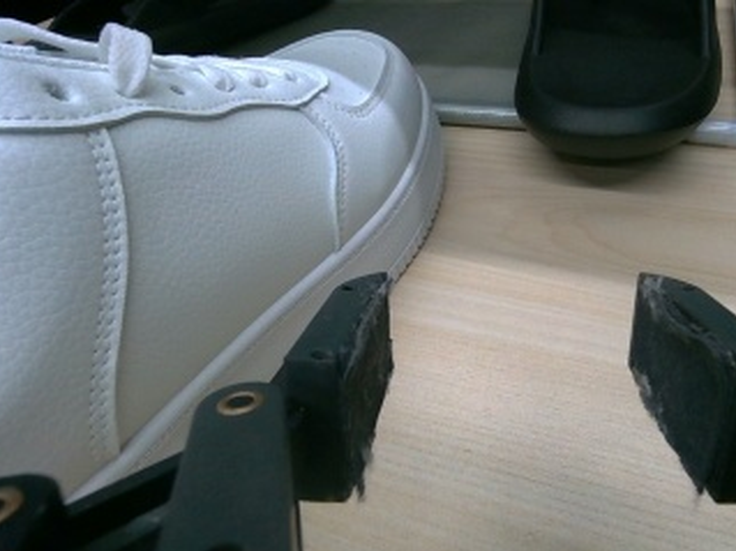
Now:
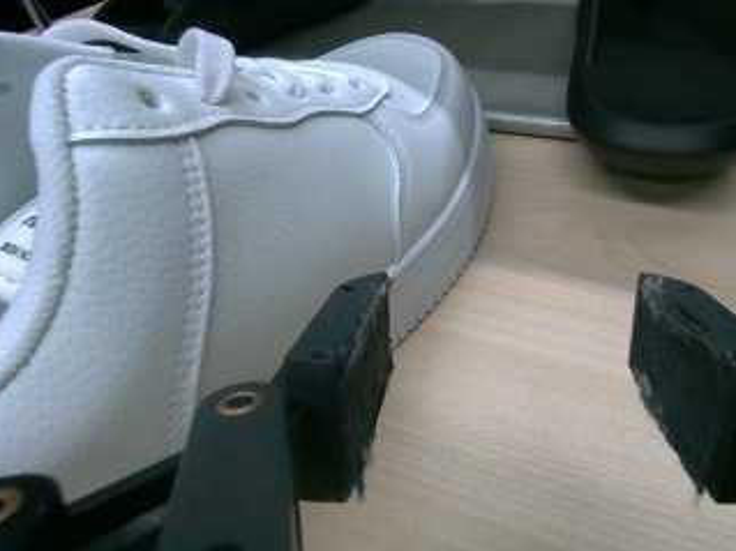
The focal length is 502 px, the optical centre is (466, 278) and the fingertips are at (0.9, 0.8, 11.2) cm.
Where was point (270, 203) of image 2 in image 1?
[192, 193]
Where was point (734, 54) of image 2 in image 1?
[678, 39]
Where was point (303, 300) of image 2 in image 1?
[232, 288]
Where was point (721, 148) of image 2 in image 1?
[661, 129]
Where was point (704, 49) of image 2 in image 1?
[651, 36]
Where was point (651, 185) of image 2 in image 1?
[599, 170]
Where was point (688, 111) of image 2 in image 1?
[630, 94]
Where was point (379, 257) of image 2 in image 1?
[317, 246]
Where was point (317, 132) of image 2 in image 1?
[245, 124]
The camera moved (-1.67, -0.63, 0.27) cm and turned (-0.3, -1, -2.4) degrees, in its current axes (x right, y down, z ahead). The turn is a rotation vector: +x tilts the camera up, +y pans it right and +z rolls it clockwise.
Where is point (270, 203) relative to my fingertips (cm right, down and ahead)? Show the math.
Same point in image 1: (192, 193)
Lens distortion: small
With the camera's turn undone = (192, 193) rotated by (0.3, 1, 2.4) degrees = (207, 180)
Shift in x = 207 - 270 = -63 px
Pixels from centre = 207 - 466 = -259 px
Depth = (focal length * move right - pixels from centre * move ahead) / shift = (502 * (-1.67) - (-259) * 0.27) / (-63) = (-838.34 - (-69.93)) / (-63) = -768.41 / (-63) = 12.2 cm
Right of the camera = (x - centre x) * depth / focal length = (270 - 466) * 12.2 / 502 = -4.8 cm
Down from the camera = (y - centre y) * depth / focal length = (203 - 278) * 12.2 / 502 = -1.8 cm
From the fingertips = (right, down, depth) - fingertips = (-4.8, -1.8, 12.2) - (0.9, 0.8, 11.2) = (-5.7, -2.6, 1.0) cm
Is that point where the fingertips would close? no
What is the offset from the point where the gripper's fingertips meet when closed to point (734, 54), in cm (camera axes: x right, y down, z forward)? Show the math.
Same point in image 1: (678, 39)
Lens distortion: small
With the camera's turn undone = (678, 39) rotated by (0.3, 1, 2.4) degrees = (699, 43)
Shift in x = 699 - 734 = -35 px
Pixels from centre = 699 - 466 = 233 px
Depth = (focal length * move right - pixels from centre * move ahead) / shift = (502 * (-1.67) - 233 * 0.27) / (-35) = (-838.34 - 62.91) / (-35) = -901.25 / (-35) = 25.8 cm
Right of the camera ≈ 14.0 cm
Down from the camera ≈ -11.6 cm
From the fingertips = (right, down, depth) - fingertips = (14.0, -11.6, 25.8) - (0.9, 0.8, 11.2) = (13.1, -12.4, 14.6) cm
Is that point where the fingertips would close? no
